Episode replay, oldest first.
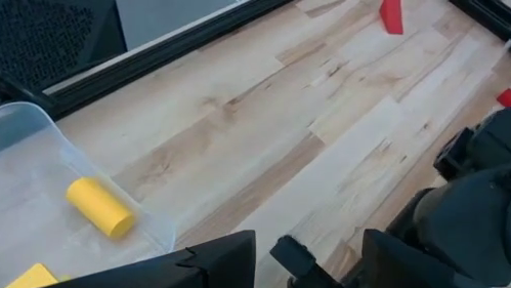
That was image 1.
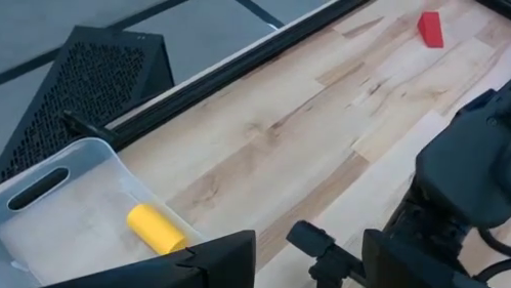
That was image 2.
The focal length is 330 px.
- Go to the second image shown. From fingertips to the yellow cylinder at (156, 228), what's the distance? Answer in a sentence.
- The yellow cylinder at (156, 228) is located 26.2 cm from the end effector's fingertips.
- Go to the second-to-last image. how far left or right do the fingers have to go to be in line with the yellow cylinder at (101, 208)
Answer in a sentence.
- Centering the tool tip on the yellow cylinder at (101, 208) calls for a sideways translation of 17.7 cm to the left.
